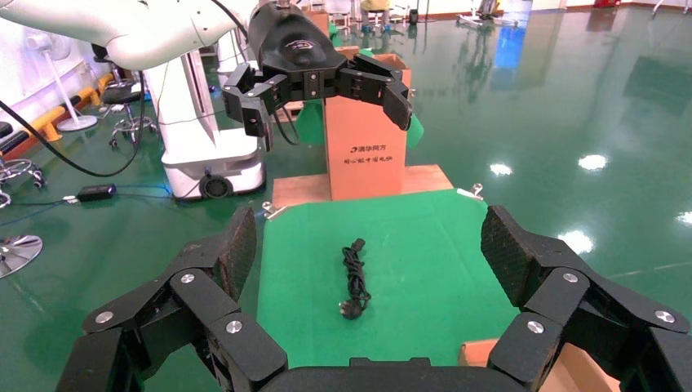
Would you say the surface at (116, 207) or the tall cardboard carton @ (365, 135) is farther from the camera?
surface at (116, 207)
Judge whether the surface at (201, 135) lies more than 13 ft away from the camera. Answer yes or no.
no
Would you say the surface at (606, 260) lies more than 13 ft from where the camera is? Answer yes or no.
no
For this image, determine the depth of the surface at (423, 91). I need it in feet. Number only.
10.9
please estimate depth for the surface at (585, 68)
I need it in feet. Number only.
12.0
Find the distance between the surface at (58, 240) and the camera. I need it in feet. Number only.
6.6
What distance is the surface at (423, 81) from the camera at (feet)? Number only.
11.6
